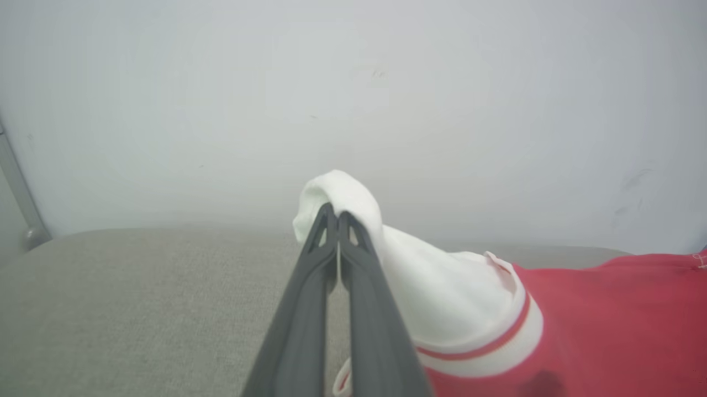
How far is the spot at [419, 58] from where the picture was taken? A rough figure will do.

~48 cm.

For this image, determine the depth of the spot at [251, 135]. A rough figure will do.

~50 cm.

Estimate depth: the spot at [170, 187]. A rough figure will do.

~53 cm.

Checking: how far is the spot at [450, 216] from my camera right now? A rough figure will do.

~64 cm.

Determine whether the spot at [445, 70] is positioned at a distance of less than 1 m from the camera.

Yes.

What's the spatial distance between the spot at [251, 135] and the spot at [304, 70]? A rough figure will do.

~15 cm.

